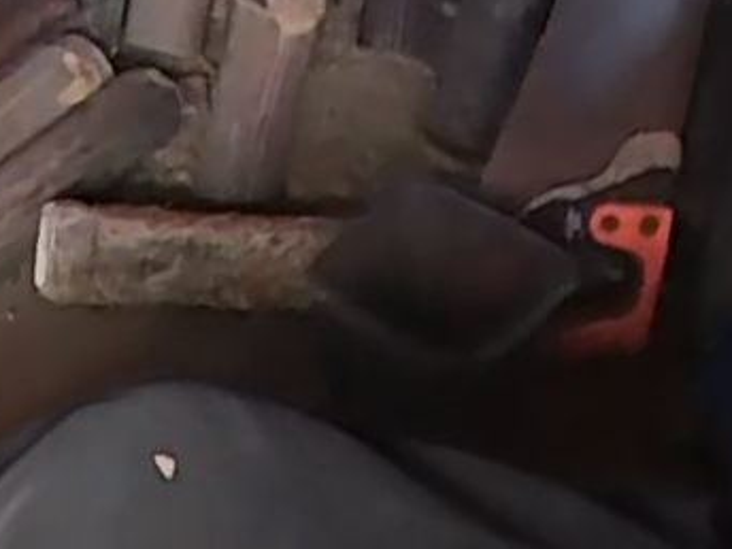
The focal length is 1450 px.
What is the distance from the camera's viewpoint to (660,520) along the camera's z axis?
52.1 cm

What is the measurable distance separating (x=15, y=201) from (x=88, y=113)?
10.1 centimetres

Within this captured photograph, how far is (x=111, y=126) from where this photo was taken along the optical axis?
96.2 centimetres

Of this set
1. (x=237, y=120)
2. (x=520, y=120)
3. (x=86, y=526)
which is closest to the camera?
(x=86, y=526)

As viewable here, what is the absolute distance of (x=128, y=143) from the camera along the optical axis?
38.21 inches

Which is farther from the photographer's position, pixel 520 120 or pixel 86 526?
pixel 520 120

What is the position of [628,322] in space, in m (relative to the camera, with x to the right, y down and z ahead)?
(0.156, 0.028, 0.885)

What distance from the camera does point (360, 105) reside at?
41.53 inches

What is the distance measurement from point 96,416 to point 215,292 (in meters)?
0.345

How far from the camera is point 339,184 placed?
1.008 metres

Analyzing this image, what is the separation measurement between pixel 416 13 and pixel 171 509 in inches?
25.05

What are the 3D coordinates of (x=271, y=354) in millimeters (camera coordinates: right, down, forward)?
(-57, 48, 870)

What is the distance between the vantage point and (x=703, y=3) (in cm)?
84.7

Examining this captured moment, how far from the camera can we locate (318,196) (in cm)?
99.2

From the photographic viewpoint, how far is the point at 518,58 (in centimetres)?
95.7

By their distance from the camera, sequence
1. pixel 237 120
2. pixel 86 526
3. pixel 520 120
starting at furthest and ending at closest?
pixel 237 120, pixel 520 120, pixel 86 526

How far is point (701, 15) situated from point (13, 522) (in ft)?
1.697

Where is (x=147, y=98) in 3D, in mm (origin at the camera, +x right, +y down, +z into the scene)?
(-151, -122, 997)

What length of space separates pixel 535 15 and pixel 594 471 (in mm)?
298

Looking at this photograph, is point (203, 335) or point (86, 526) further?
point (203, 335)

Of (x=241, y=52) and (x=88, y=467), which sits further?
(x=241, y=52)

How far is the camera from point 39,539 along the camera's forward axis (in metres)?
0.516

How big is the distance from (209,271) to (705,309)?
0.289 metres
